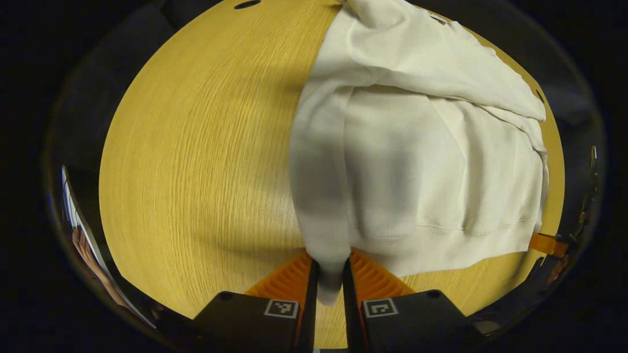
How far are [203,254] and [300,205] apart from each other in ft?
0.42

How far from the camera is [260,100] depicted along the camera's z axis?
0.517 ft

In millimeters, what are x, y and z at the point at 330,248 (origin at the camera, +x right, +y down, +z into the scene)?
(12, 62, 132)

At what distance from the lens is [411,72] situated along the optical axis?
13.1cm

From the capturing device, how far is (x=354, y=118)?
0.14 m

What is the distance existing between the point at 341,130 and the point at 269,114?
70 millimetres

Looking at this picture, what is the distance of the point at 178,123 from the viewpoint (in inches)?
6.06

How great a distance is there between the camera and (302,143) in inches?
5.58

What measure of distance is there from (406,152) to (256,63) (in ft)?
0.59

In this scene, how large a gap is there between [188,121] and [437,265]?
0.32 meters

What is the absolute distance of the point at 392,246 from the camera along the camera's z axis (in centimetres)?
13.7

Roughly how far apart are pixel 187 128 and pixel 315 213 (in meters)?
0.16

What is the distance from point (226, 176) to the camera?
0.16m

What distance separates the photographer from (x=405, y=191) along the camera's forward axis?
134 mm

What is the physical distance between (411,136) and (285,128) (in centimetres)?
10.8

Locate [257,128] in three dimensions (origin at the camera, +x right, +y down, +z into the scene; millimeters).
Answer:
(-52, -49, 158)

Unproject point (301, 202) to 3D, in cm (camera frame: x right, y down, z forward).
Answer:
(-1.0, 2.3, 14.0)

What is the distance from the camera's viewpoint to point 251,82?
15.7 centimetres
